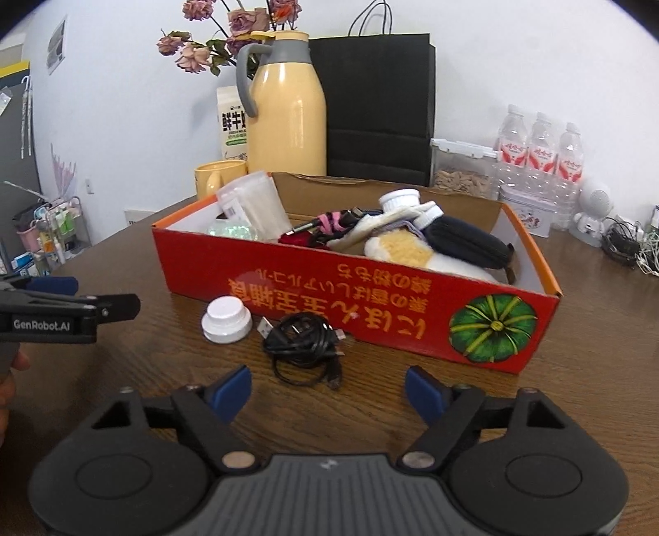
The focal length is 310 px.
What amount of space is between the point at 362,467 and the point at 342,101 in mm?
604

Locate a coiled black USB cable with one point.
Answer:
(303, 338)

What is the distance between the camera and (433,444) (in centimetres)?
6.1

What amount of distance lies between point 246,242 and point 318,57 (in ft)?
1.657

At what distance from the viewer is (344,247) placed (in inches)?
11.26

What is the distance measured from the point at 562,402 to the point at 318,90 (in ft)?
1.721

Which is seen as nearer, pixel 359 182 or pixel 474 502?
pixel 474 502

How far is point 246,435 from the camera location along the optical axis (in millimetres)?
160

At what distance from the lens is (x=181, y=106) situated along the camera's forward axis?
2.457 ft

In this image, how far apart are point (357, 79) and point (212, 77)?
49.3 cm

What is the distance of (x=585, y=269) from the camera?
351 millimetres

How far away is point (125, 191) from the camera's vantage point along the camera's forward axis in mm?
1056

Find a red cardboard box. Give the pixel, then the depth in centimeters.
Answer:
(330, 289), 20.7 centimeters

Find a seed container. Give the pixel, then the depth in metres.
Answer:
(461, 173), 0.457 metres

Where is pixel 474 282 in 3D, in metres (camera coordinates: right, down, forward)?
(0.085, -0.009, 0.168)

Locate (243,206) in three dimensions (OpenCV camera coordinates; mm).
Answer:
(-92, -96, 305)

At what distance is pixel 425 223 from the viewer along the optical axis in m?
0.259

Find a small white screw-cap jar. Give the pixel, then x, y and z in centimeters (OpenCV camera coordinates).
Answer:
(225, 320), at (-7.8, 1.7, 22.0)

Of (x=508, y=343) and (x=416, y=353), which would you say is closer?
(x=508, y=343)

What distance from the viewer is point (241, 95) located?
0.378 m

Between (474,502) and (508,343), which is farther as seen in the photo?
(508,343)
